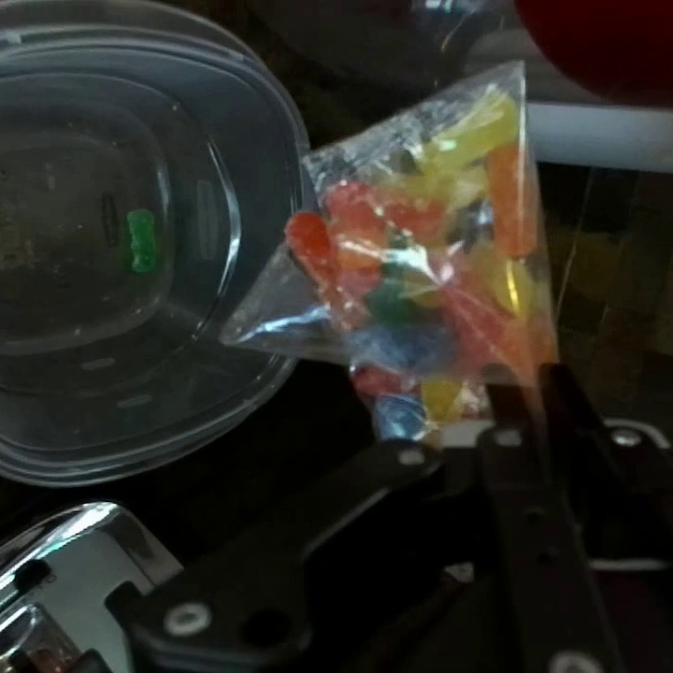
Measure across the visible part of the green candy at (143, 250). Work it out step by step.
Actual span ~ 3.0 cm
Endpoints: (139, 210), (146, 272)
Apparent span = sqrt((146 - 139)**2 + (272 - 210)**2) = 62 px
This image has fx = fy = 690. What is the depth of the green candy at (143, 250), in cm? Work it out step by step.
Depth = focal length * actual span / apparent span = 690 * 3.0 / 62 = 33.4 cm
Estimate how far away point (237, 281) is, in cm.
33.2
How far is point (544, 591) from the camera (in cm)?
8.0
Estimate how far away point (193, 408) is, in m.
0.29
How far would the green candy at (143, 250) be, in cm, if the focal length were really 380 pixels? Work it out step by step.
Depth = focal length * actual span / apparent span = 380 * 3.0 / 62 = 18.4 cm
